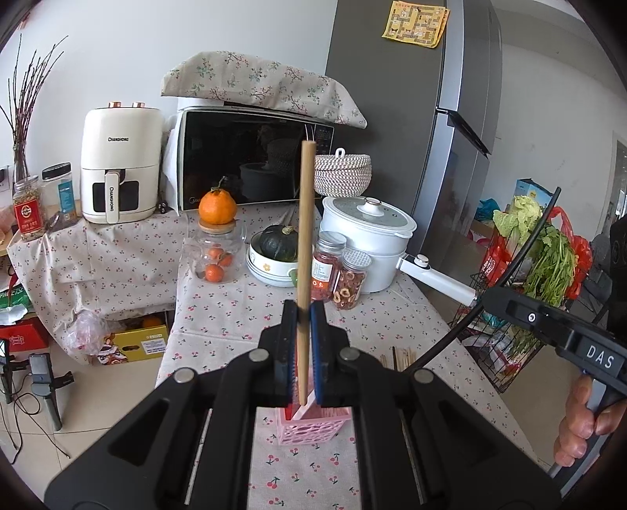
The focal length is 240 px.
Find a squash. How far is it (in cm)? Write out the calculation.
Position in the image: (279, 239)
Endpoints: (277, 260), (279, 224)
Apparent span = sqrt((279 - 277)^2 + (260 - 224)^2) = 36 px
Physical span ≈ 8.3 cm
Depth = focal length * physical span / apparent span = 240 * 8.3 / 36 = 55.3 cm
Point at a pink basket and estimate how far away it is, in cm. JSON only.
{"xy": [310, 431], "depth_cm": 21.0}
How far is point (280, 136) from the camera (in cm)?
59.1
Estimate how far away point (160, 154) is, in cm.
52.4
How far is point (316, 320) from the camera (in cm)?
9.8
